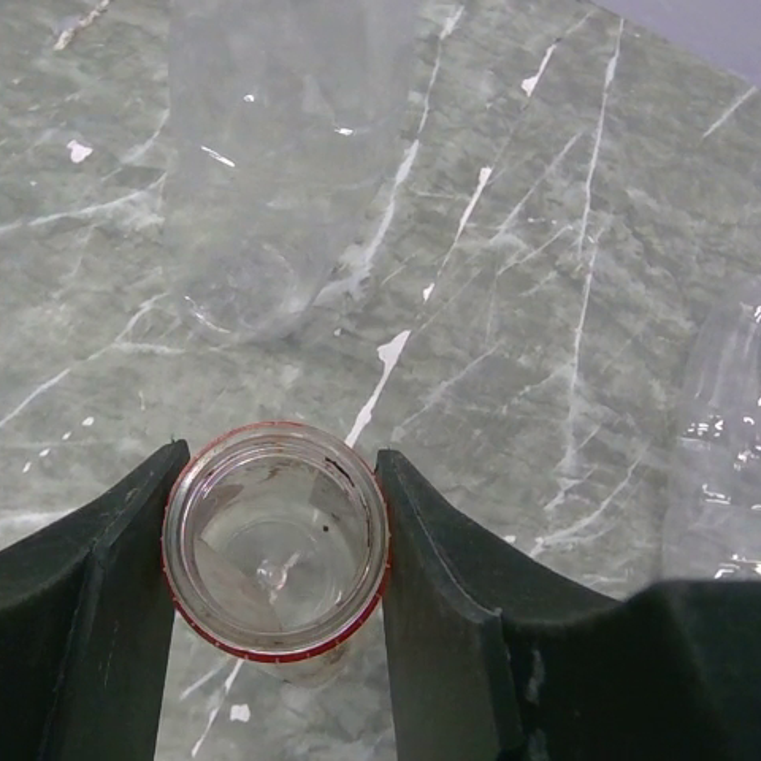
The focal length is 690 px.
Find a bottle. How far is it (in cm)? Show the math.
Position in the image: (289, 67)
Edge pixels: (175, 167), (385, 173)
Size in the image = √((385 - 175)² + (173 - 167)²) = 210 px
Physical size ≈ 10.6 cm
Distance = focal length · physical size / size in the image = 690 · 10.6 / 210 = 34.8 cm
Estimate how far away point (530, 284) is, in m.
0.343
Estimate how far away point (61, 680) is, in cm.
7.5
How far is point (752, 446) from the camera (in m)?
0.288
